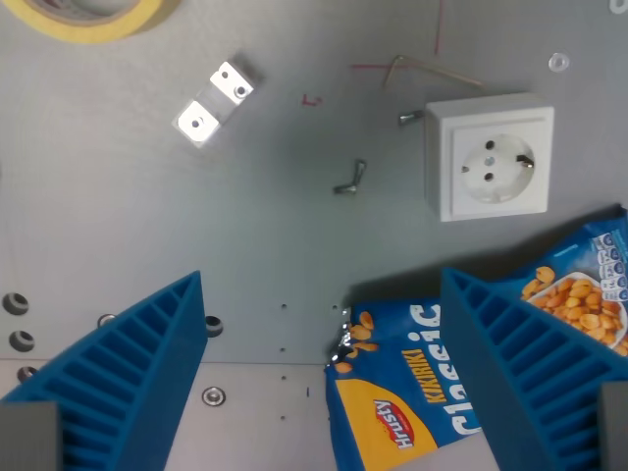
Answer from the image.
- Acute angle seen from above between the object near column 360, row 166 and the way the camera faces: 35°
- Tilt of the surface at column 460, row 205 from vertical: 89°
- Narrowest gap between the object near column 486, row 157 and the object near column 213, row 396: 21.2 cm
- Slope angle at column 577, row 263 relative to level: 9°
